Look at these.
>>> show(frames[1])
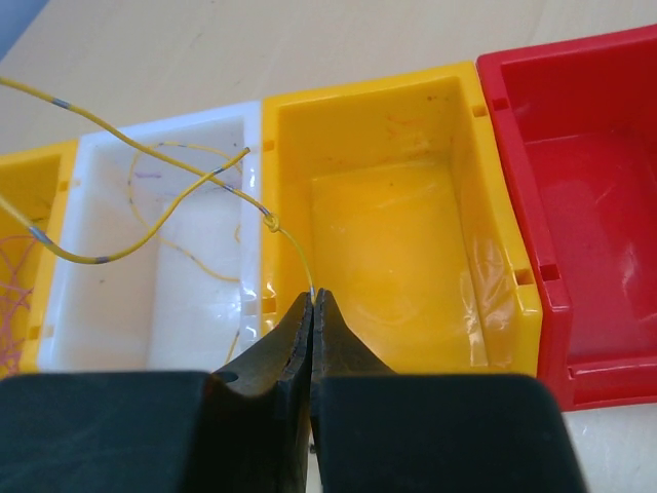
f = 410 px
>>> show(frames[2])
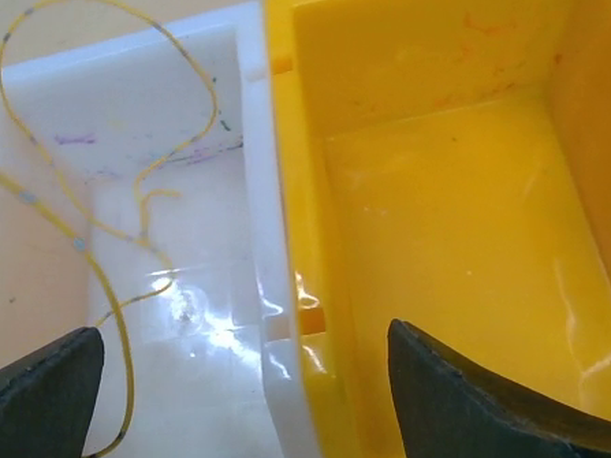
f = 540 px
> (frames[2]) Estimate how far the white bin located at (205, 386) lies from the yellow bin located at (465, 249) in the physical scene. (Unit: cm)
about 12.2 cm
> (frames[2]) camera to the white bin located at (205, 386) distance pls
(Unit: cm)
about 22.1 cm
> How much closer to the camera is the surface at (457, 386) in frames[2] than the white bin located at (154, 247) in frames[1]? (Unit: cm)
20.2 cm
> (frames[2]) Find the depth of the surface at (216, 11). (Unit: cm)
about 21.0 cm
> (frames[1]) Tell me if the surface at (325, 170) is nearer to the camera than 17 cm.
no
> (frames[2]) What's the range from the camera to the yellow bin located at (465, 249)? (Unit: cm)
about 22.9 cm
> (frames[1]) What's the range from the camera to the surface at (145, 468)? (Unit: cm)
about 3.0 cm
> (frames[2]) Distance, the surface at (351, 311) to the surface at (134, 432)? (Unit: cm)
about 10.5 cm
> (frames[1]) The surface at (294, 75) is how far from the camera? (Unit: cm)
about 34.3 cm
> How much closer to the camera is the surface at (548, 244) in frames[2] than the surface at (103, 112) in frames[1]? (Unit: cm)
14.6 cm
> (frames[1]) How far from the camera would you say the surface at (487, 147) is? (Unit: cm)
about 20.0 cm
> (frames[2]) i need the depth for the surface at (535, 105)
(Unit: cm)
about 25.2 cm
